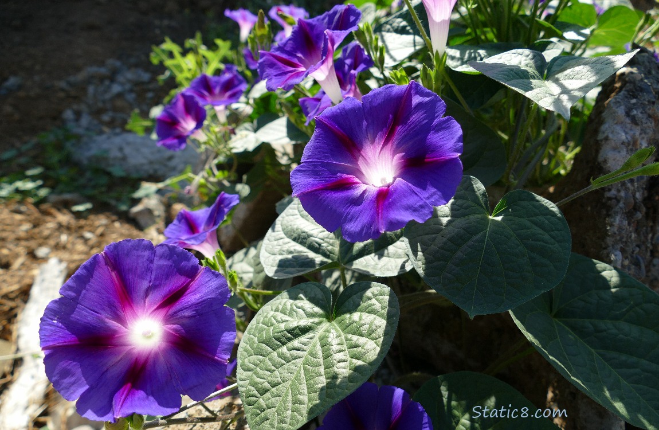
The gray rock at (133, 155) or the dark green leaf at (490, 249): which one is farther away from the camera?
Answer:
The gray rock
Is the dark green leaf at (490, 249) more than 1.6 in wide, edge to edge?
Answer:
Yes
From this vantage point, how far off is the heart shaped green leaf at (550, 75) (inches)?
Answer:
12 in
